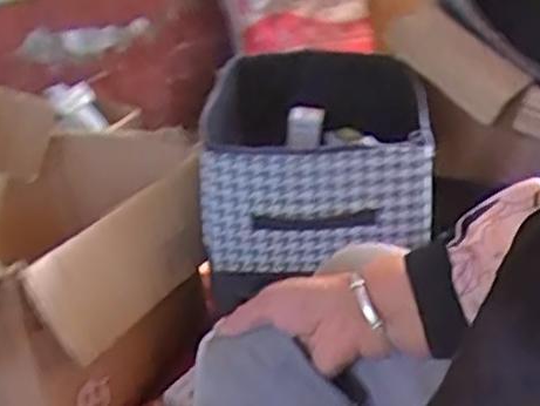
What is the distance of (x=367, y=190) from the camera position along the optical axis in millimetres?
927

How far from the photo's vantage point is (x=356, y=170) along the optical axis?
913 millimetres

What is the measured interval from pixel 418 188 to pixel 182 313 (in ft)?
1.416

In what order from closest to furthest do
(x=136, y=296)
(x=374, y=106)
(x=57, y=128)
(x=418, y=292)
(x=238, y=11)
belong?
(x=418, y=292) → (x=136, y=296) → (x=374, y=106) → (x=57, y=128) → (x=238, y=11)

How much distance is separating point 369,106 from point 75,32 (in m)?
0.928

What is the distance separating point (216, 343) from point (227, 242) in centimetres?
39.8

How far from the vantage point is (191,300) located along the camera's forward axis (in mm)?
1170

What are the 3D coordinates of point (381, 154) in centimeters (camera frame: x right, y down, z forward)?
(13.3, -5.8, 90.8)

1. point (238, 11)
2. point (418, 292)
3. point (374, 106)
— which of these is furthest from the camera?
point (238, 11)

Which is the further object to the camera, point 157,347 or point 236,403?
point 157,347

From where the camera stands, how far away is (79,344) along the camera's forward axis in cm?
98.0

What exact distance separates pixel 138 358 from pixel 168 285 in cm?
11.5

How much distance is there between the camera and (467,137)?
125.8 cm

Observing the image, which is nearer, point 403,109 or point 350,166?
point 350,166

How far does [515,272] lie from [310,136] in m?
0.941

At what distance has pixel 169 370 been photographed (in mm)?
1188

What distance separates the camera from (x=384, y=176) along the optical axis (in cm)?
91.8

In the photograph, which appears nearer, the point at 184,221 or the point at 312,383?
the point at 312,383

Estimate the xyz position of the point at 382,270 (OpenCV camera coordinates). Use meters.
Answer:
(0.080, 0.048, 0.541)

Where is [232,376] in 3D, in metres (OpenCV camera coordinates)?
(-0.028, 0.129, 0.567)

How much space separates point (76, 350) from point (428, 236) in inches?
18.71

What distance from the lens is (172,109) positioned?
2288 millimetres

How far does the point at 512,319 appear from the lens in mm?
314
